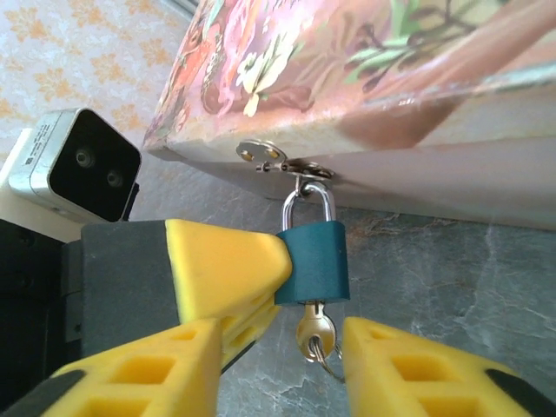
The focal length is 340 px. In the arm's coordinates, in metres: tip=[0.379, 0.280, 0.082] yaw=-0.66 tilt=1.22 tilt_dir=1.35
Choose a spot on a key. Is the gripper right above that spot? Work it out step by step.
Key: at (314, 334)
Spot straight below the gripper: (314, 339)
Offset right in the image ≈ 0.000 m
Offset up in the image ≈ 0.001 m
Image right, in the arm's axes = (cos(yaw), sin(yaw)) = (cos(-0.66), sin(-0.66)) = (0.790, -0.613)
Image up, in the arm's axes = (-sin(yaw), cos(yaw)) = (0.613, 0.790)
Move = offset right × image right + offset up × image up = 0.000 × (0.790, -0.613) + 0.001 × (0.613, 0.790) = (0.001, 0.001) m
Target = tip + move = (0.379, 0.280) + (0.001, 0.001) = (0.380, 0.281) m
Distance to move = √(0.001² + 0.001²) = 0.001 m
Lined up (within 0.02 m)? 0.001 < 0.02, so yes
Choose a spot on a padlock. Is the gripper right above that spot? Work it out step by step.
Padlock: at (317, 261)
Spot straight below the gripper: (314, 339)
Offset right in the image ≈ 0.006 m
Offset up in the image ≈ 0.021 m
Image right, in the arm's axes = (cos(yaw), sin(yaw)) = (cos(-0.66), sin(-0.66)) = (0.790, -0.613)
Image up, in the arm's axes = (-sin(yaw), cos(yaw)) = (0.613, 0.790)
Move = offset right × image right + offset up × image up = 0.006 × (0.790, -0.613) + 0.021 × (0.613, 0.790) = (0.018, 0.013) m
Target = tip + move = (0.379, 0.280) + (0.018, 0.013) = (0.397, 0.293) m
Distance to move = √(0.018² + 0.013²) = 0.022 m
Lined up (within 0.02 m)? 0.022 ≥ 0.02, so no
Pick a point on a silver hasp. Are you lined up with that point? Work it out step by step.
Silver hasp: at (280, 162)
Spot straight below the gripper: (314, 339)
Offset right in the image ≈ 0.008 m (measured parallel to the ground, though from here the point appears left of the landing spot)
Offset up in the image ≈ 0.052 m
Image right, in the arm's axes = (cos(yaw), sin(yaw)) = (cos(-0.66), sin(-0.66)) = (0.790, -0.613)
Image up, in the arm's axes = (-sin(yaw), cos(yaw)) = (0.613, 0.790)
Move = offset right × image right + offset up × image up = 0.008 × (0.790, -0.613) + 0.052 × (0.613, 0.790) = (0.038, 0.036) m
Target = tip + move = (0.379, 0.280) + (0.038, 0.036) = (0.417, 0.316) m
Distance to move = √(0.038² + 0.036²) = 0.052 m
Lined up (within 0.02 m)? 0.052 ≥ 0.02, so no
